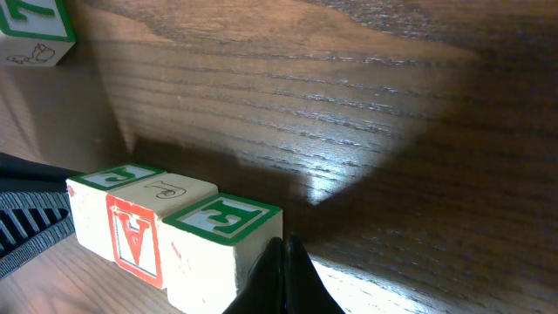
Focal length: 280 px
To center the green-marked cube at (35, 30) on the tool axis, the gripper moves 11.3 cm left and 7.0 cm up.
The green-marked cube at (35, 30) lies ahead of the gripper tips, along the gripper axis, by 7.0 cm.
